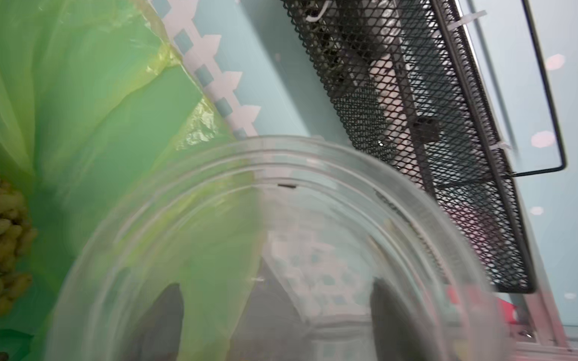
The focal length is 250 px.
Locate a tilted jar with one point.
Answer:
(344, 223)

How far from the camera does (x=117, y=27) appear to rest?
5.74 inches

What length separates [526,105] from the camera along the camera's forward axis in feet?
1.049

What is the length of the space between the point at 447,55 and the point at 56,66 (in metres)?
0.252

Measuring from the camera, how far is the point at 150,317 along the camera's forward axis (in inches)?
3.00

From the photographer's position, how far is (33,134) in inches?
7.02

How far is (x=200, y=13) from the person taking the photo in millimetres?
375

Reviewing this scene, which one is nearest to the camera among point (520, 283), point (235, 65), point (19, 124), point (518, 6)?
point (19, 124)

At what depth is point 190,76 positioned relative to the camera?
0.549 ft

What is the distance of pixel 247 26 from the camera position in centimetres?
36.7

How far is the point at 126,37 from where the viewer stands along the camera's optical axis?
0.150 meters

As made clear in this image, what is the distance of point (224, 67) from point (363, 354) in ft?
1.353

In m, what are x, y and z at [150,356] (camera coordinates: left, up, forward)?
(0.043, -0.051, 0.079)

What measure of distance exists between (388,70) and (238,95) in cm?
29.5

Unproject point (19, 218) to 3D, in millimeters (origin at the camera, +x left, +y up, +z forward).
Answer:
(238, -32, 206)

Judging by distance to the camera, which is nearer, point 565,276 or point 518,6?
point 518,6

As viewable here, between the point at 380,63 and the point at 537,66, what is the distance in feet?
0.761

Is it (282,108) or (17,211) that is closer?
(17,211)
